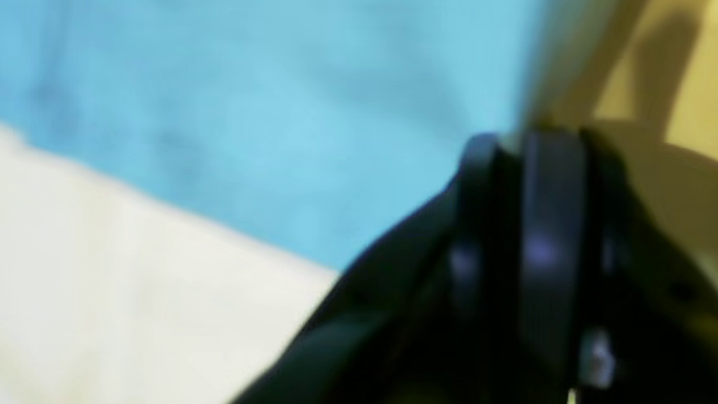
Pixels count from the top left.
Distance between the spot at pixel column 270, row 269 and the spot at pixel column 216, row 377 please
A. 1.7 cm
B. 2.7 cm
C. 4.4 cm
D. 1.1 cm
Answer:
C.
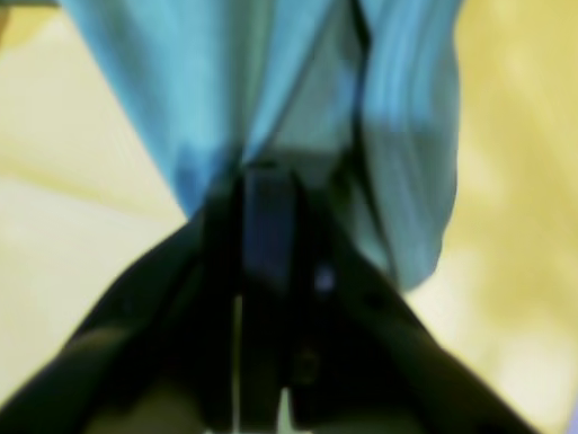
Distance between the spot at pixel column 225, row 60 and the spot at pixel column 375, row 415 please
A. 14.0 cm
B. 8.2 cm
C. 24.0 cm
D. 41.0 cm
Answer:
B.
